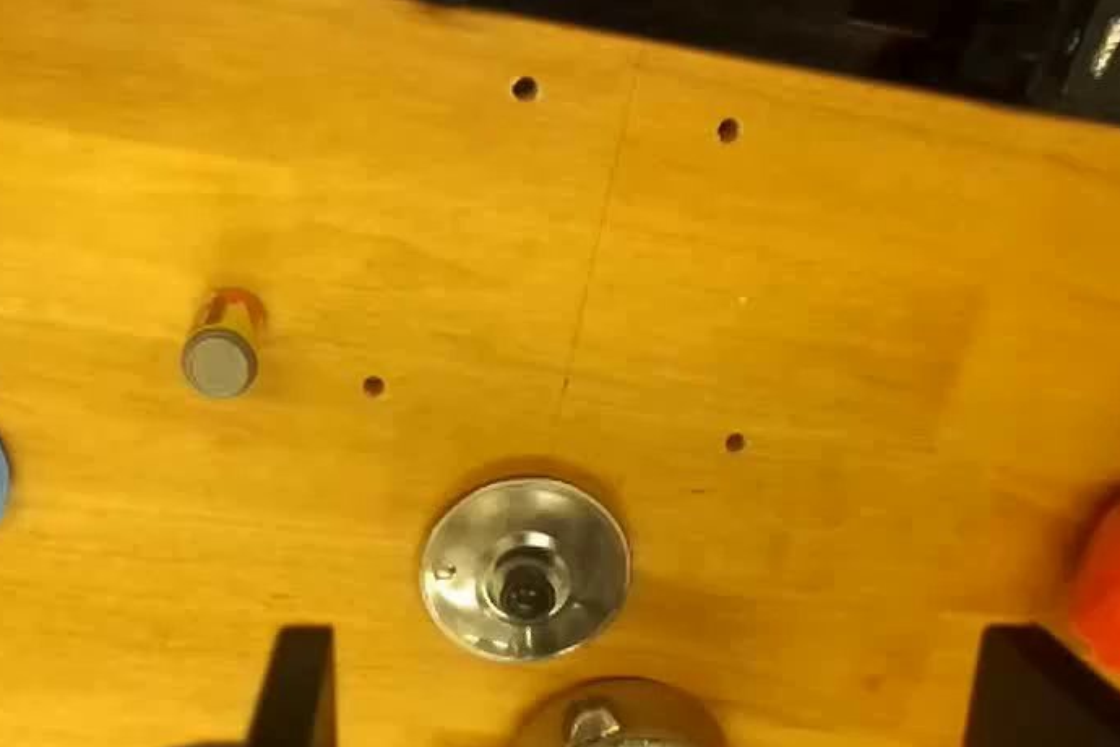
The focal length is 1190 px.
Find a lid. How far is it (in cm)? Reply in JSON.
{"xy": [528, 557], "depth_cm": 52.9}
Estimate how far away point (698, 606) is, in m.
0.559
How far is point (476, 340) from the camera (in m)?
0.499
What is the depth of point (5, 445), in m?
0.520
